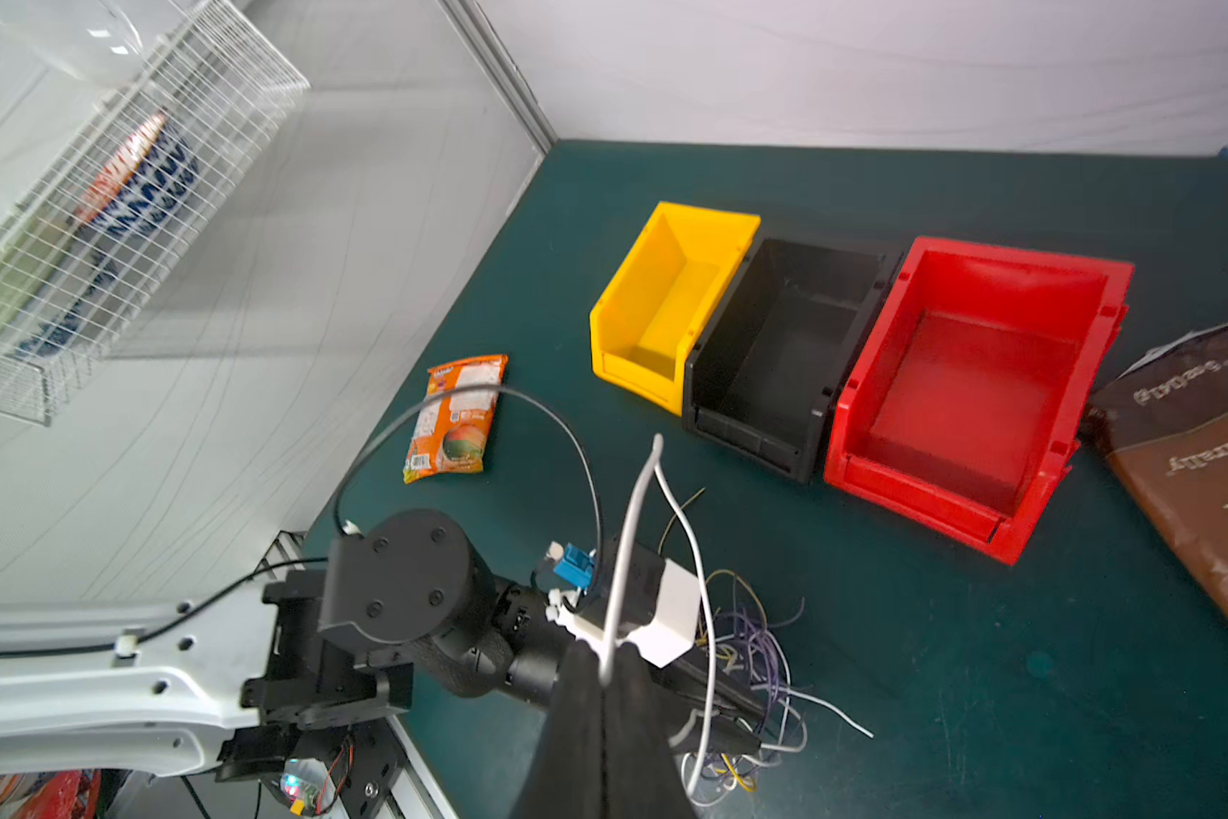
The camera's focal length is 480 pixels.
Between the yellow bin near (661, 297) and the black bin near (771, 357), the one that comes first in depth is the black bin.
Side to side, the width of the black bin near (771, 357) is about 11.9 cm.
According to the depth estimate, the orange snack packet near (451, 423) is 60.8 cm from the camera.
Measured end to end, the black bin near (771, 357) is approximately 18.1 cm.
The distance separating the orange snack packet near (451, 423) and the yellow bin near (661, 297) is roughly 29.6 cm.
